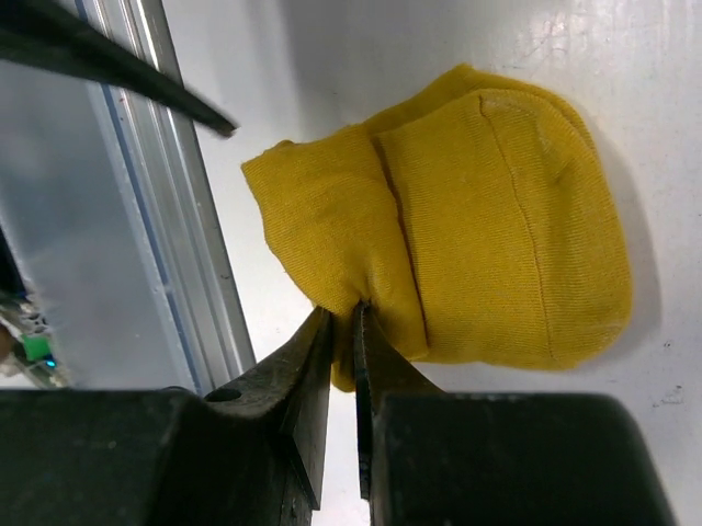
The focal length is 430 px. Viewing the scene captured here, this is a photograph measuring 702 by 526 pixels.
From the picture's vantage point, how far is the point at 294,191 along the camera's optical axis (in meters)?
0.128

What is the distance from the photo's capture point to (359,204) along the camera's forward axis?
0.129 m

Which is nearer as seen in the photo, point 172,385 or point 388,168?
point 388,168

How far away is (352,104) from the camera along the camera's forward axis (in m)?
0.148

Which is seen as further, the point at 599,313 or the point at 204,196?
the point at 204,196

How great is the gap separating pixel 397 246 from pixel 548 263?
4.4 cm

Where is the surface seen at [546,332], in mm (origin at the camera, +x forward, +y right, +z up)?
(116, 51, -19)

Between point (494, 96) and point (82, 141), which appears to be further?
point (82, 141)

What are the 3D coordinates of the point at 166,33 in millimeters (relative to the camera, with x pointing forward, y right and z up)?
(207, -94, 111)

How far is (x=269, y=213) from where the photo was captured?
0.130 meters

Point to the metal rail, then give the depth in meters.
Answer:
(165,219), 0.262 meters

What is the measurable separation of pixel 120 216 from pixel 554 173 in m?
0.293

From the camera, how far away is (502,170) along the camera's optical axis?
112 millimetres

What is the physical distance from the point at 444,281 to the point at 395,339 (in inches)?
0.98

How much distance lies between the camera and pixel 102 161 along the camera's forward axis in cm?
29.3

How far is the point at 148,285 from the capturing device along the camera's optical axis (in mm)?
307

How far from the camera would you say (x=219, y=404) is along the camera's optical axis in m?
0.070

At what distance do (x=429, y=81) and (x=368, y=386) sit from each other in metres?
0.092
